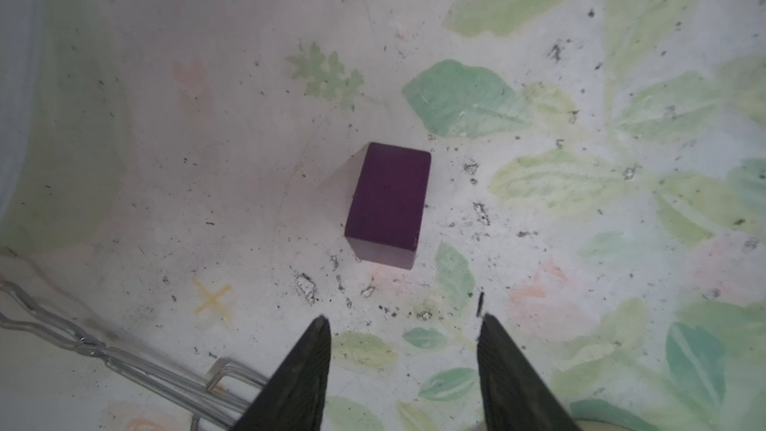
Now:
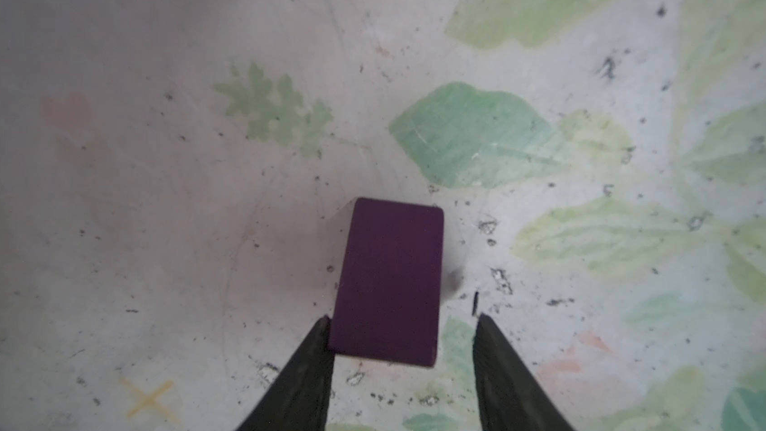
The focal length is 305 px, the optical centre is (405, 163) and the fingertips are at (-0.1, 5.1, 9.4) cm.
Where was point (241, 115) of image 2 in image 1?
[302, 78]
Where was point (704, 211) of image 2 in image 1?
[635, 164]
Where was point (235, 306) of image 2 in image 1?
[283, 223]
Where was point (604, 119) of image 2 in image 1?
[555, 89]
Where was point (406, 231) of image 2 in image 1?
[401, 168]
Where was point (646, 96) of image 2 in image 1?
[584, 73]
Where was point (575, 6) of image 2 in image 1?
[531, 9]
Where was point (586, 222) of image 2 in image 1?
[544, 168]
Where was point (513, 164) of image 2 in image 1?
[489, 120]
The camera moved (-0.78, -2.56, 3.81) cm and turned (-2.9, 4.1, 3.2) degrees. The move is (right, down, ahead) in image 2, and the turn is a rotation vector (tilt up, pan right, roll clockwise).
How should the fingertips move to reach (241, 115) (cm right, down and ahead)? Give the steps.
Match in image 1: (302, 78)
Lens distortion: small, but non-square pixels can throw off triangulation
Depth by eye: about 9.3 cm
Right of the camera = (x - centre x) * depth / focal length = (241 - 405) * 9.3 / 305 = -5.0 cm
Down from the camera = (y - centre y) * depth / focal length = (115 - 163) * 9.3 / 305 = -1.5 cm
Offset = (right, down, depth) - fingertips = (-5.0, -1.5, 9.3) - (-0.1, 5.1, 9.4) = (-4.9, -6.6, -0.1) cm
Is that point where the fingertips would close? no
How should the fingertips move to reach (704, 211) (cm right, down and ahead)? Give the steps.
Match in image 1: (635, 164)
Lens distortion: small
With the camera's turn undone = (635, 164) rotated by (2.9, -4.1, -3.2) degrees = (602, 137)
Disparity in x = 602 - 704 = -102 px
Pixels from centre = 602 - 405 = 197 px
Depth = (focal length * move right - pixels from centre * move ahead) / disparity = (305 * (-0.78) - 197 * 3.81) / (-102) = (-237.9 - 750.57) / (-102) = -988.47 / (-102) = 9.7 cm
Right of the camera = (x - centre x) * depth / focal length = (704 - 405) * 9.7 / 305 = 9.5 cm
Down from the camera = (y - centre y) * depth / focal length = (211 - 163) * 9.7 / 305 = 1.5 cm
Offset = (right, down, depth) - fingertips = (9.5, 1.5, 9.7) - (-0.1, 5.1, 9.4) = (9.6, -3.6, 0.3) cm
Is that point where the fingertips would close? no
